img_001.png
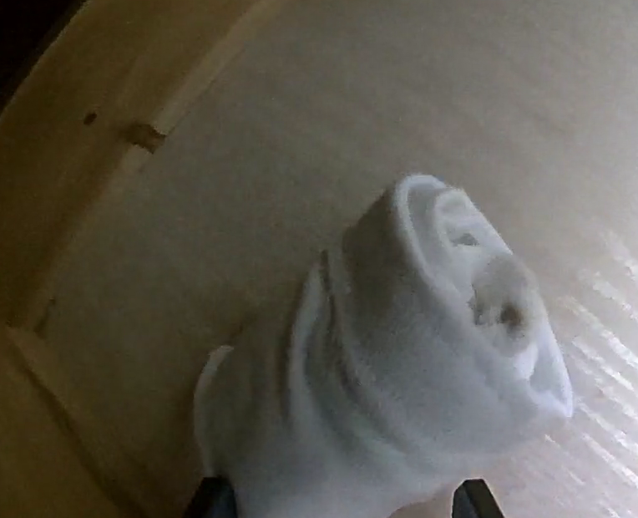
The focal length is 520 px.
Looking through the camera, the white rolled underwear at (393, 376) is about 84 mm away.
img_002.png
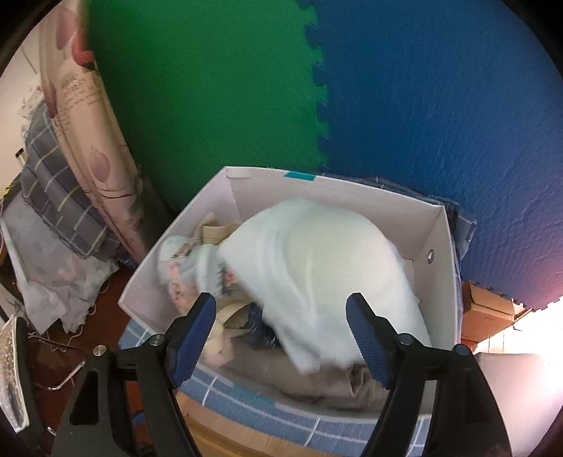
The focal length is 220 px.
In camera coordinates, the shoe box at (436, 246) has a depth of 202 mm.
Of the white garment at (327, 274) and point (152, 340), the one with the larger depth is the white garment at (327, 274).
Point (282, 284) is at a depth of 152 mm.
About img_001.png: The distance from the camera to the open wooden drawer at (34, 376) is 156 mm.
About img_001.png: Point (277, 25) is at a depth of 178 mm.
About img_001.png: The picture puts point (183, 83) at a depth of 176 mm.
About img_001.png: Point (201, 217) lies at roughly 165 mm from the camera.
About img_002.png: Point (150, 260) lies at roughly 186 mm from the camera.
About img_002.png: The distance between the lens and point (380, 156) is 347 mm.
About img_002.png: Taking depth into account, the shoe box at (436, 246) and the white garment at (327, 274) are 156 mm apart.
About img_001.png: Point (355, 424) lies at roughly 88 mm from the camera.
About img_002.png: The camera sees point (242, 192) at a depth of 302 mm.
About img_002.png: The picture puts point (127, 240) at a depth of 470 mm.
